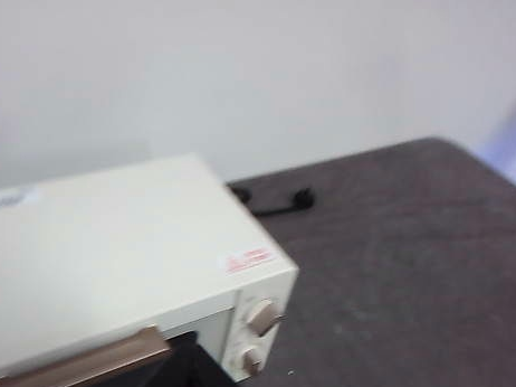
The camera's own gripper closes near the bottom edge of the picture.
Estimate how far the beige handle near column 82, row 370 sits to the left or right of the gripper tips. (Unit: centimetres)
Lining my fingers up with the beige handle near column 82, row 370 takes a sideways move of 8.3 centimetres to the left.
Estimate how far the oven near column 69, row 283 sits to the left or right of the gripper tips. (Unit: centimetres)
Lining my fingers up with the oven near column 69, row 283 takes a sideways move of 10.1 centimetres to the left.
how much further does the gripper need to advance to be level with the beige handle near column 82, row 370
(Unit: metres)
Looking down the gripper's axis, the fingertips are behind the beige handle near column 82, row 370 by 0.226 metres.
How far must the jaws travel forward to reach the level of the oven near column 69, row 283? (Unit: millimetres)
Moving straight along its axis, the tool tip reaches the level of the oven near column 69, row 283 after 285 millimetres.
